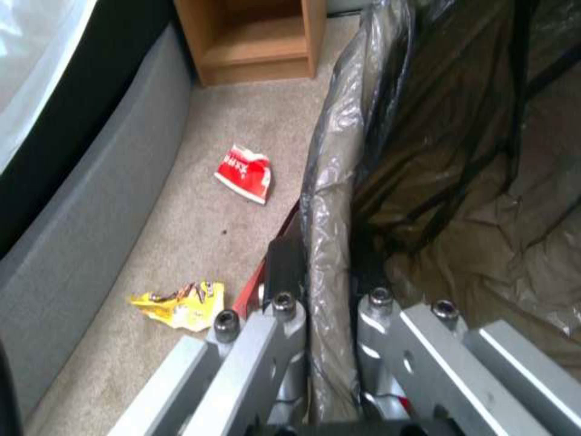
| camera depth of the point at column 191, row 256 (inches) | 29.1 |
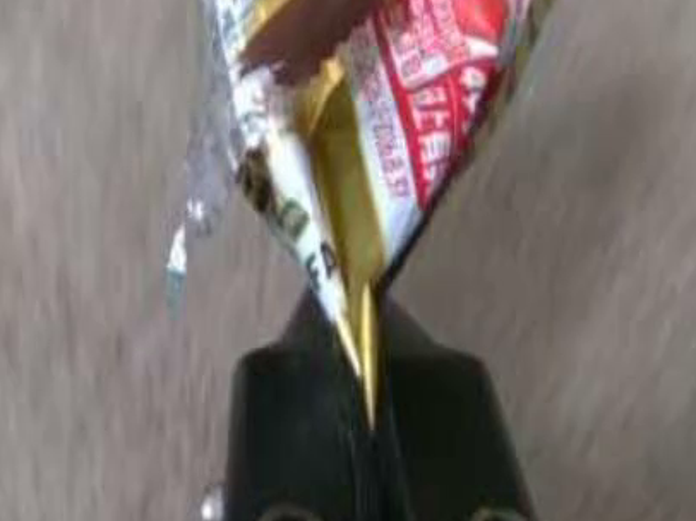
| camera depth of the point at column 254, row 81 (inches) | 5.0 |
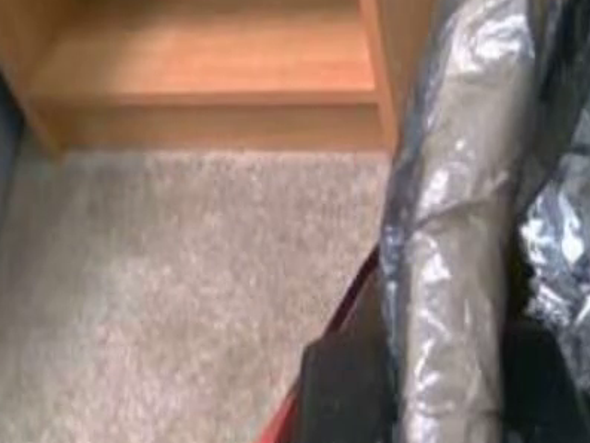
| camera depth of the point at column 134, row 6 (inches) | 34.5 |
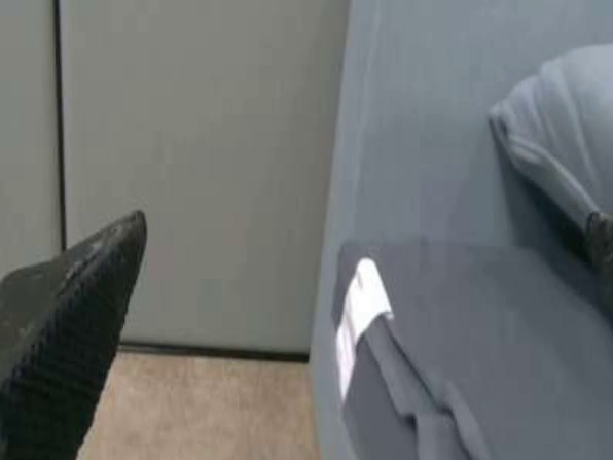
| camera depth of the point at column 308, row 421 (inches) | 34.1 |
